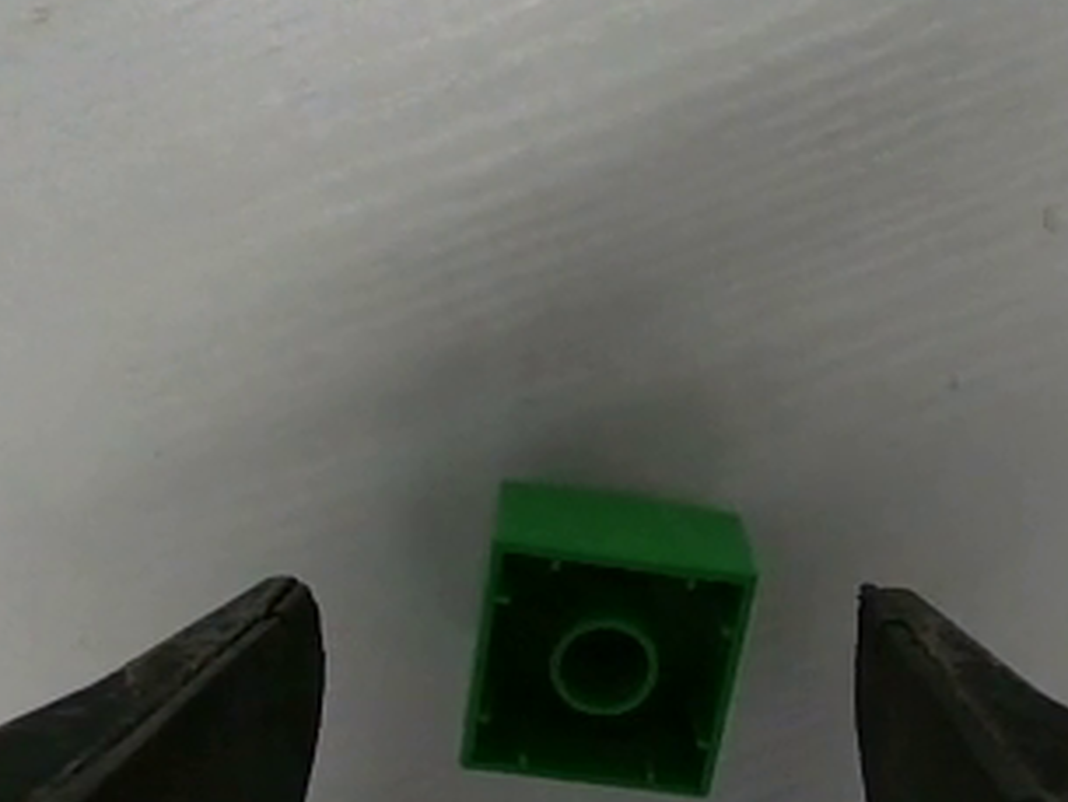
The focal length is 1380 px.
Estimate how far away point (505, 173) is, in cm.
16.7
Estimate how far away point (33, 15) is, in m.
0.158
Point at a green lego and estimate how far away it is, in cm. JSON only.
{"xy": [614, 621], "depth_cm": 16.5}
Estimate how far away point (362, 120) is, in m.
0.164
